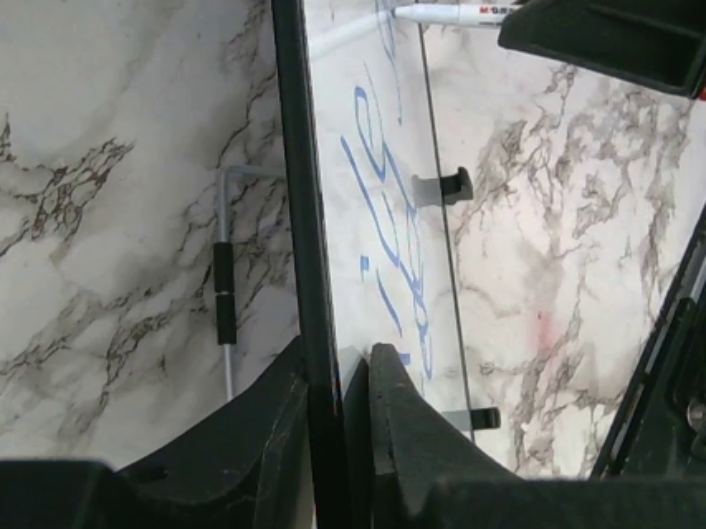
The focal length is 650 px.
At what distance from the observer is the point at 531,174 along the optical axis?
50.1cm

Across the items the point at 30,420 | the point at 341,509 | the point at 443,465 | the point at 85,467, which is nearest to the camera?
the point at 85,467

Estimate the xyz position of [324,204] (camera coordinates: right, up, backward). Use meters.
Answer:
(-0.005, 0.011, -0.125)

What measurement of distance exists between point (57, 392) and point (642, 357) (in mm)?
443

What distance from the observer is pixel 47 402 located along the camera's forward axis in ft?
0.954

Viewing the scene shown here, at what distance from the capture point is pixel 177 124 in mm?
352

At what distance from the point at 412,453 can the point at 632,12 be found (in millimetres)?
241

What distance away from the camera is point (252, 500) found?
69 mm

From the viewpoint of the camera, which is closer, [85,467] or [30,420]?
[85,467]

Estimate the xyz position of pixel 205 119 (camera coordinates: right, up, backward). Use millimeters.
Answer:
(-81, 80, -361)

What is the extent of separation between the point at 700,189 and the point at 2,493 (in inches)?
27.80

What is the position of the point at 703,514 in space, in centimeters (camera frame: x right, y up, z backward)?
(1.8, -1.3, -3.2)

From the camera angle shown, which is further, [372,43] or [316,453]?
[372,43]

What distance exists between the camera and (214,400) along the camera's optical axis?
33.1cm

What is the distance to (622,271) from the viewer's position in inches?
21.21

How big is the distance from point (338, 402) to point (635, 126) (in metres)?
0.570

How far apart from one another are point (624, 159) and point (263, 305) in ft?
1.251

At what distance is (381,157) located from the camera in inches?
7.95

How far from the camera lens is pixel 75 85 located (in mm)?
327

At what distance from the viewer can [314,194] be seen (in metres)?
0.122

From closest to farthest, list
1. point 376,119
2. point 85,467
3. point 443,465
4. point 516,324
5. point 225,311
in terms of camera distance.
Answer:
1. point 85,467
2. point 443,465
3. point 376,119
4. point 225,311
5. point 516,324

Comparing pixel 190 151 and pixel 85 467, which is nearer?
pixel 85 467

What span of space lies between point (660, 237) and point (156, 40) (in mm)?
457
